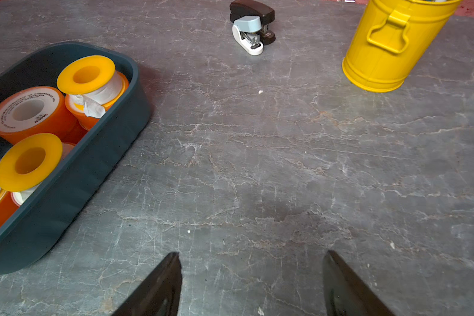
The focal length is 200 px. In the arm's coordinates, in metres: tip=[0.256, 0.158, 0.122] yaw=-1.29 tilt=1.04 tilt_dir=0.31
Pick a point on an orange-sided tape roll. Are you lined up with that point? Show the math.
Orange-sided tape roll: pixel (33, 112)
Spot straight below the gripper: (255, 277)
Offset right in the picture: about -0.262 m
Offset up in the picture: about 0.154 m
Picture right, in the arm's axes = (cos(yaw), sin(yaw)) = (cos(-1.29), sin(-1.29)) = (0.277, -0.961)
Picture up, in the arm's axes = (-sin(yaw), cos(yaw)) = (0.961, 0.277)
Move = offset right * picture right + offset up * picture up = -0.262 * (0.277, -0.961) + 0.154 * (0.961, 0.277) = (0.075, 0.294) m
Goal = tip + move = (0.256, 0.158) + (0.075, 0.294) = (0.331, 0.452) m
Distance to move = sqrt(0.075^2 + 0.294^2) = 0.303 m
Lined up (within 0.02 m)? 0.303 >= 0.02, so no
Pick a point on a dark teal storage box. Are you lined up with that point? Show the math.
Dark teal storage box: pixel (9, 249)
Spot straight below the gripper: (255, 277)
Offset right in the picture: about -0.198 m
Offset up in the picture: about 0.016 m
Picture right, in the arm's axes = (cos(yaw), sin(yaw)) = (cos(-1.29), sin(-1.29)) = (0.277, -0.961)
Picture up, in the arm's axes = (-sin(yaw), cos(yaw)) = (0.961, 0.277)
Move = offset right * picture right + offset up * picture up = -0.198 * (0.277, -0.961) + 0.016 * (0.961, 0.277) = (-0.039, 0.195) m
Goal = tip + move = (0.256, 0.158) + (-0.039, 0.195) = (0.217, 0.353) m
Distance to move = sqrt((-0.039)^2 + 0.195^2) = 0.199 m
Lined up (within 0.02 m)? 0.199 >= 0.02, so no
